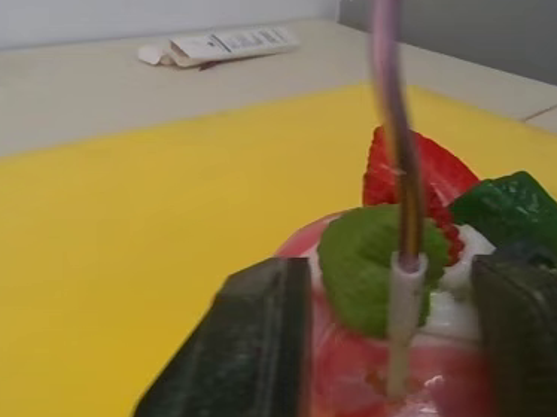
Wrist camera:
| distance camera to point (416, 304) | 3 inches. |
| viewer distance to point (361, 356) | 4 inches. |
| farther-by point (486, 392) vs point (210, 401) | 1 inch. |
| depth at point (289, 268) | 3 inches. |
